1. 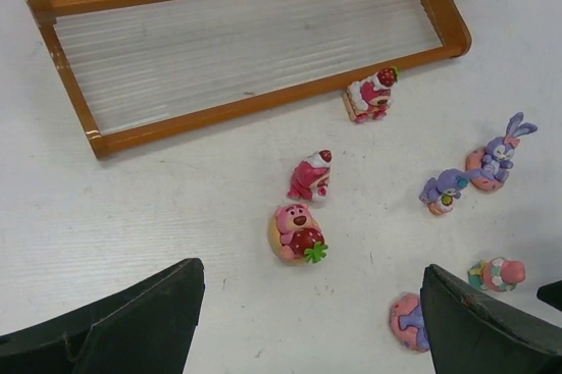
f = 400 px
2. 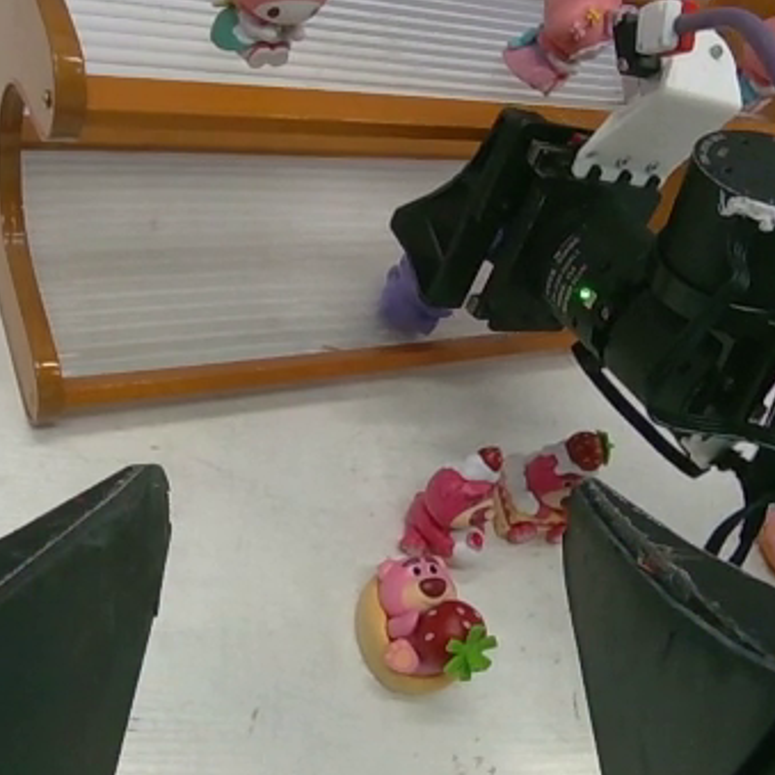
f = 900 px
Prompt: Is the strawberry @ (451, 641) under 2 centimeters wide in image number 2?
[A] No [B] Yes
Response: A

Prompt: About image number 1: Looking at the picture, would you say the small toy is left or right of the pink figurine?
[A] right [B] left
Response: A

